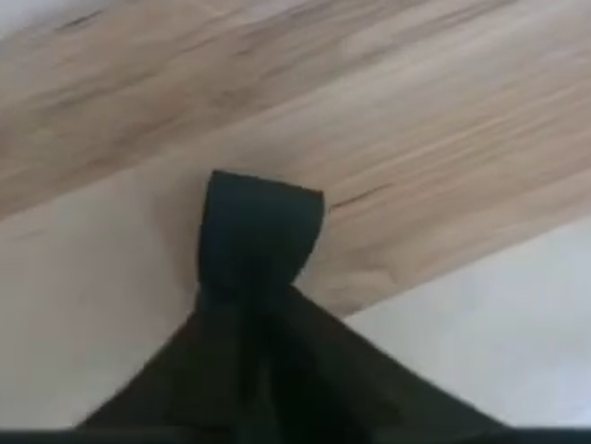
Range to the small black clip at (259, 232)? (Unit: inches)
4.0 inches
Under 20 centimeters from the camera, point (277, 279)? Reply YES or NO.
YES
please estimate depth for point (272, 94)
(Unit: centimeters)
9.8 centimeters
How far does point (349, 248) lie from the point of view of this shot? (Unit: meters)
0.110 meters
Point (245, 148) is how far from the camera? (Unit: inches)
3.9 inches
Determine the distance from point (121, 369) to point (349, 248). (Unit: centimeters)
4.8 centimeters
